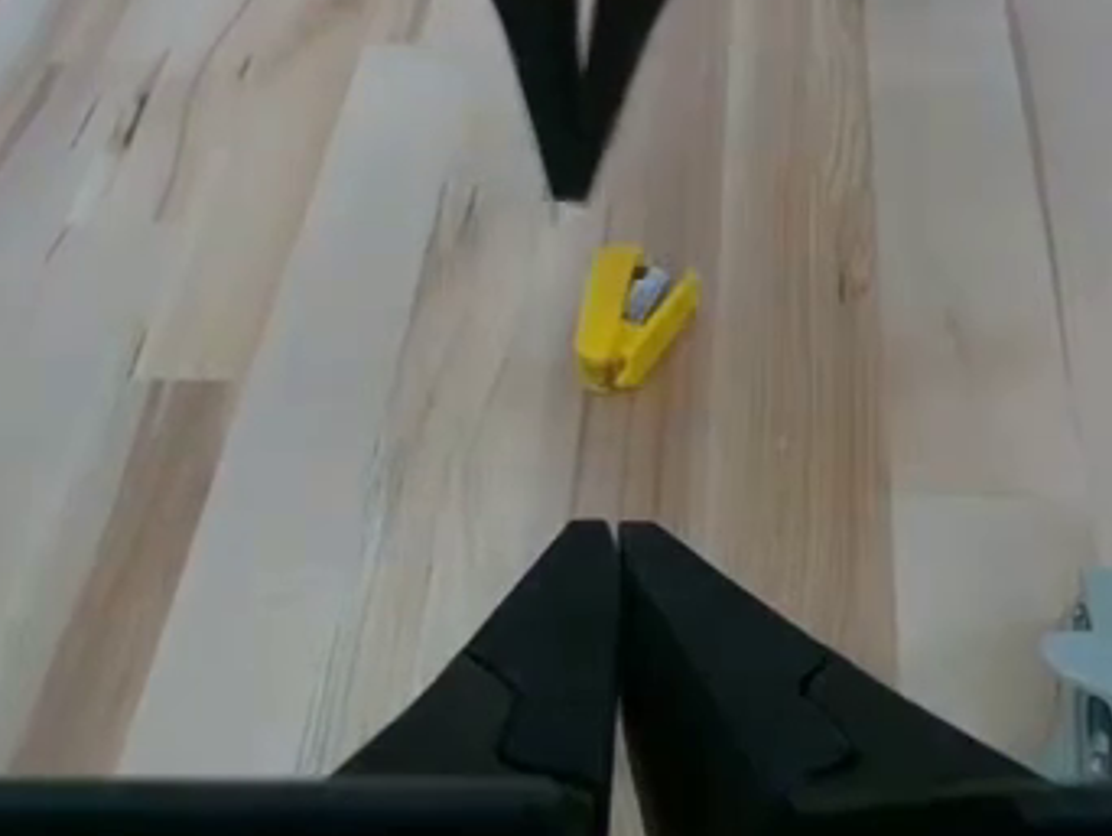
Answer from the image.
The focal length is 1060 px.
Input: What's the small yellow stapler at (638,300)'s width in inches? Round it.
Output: 1 in
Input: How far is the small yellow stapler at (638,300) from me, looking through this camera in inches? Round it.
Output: 11 in
